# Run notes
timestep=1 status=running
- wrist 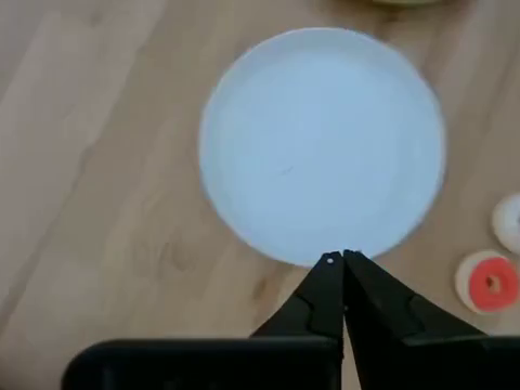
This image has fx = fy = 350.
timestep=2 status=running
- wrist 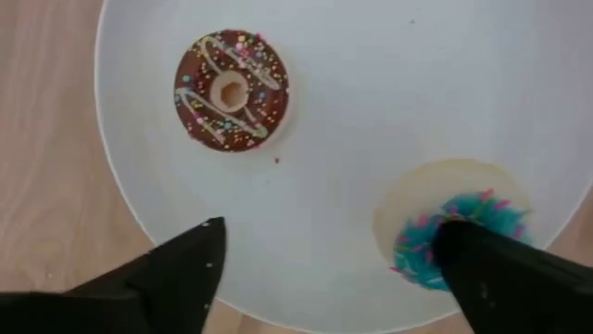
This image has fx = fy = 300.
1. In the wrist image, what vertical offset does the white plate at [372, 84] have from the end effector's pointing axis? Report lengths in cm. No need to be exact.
up 5 cm
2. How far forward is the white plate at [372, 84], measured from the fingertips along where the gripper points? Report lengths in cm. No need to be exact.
roughly 4 cm
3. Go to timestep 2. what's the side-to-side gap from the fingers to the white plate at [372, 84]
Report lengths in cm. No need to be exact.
right 2 cm
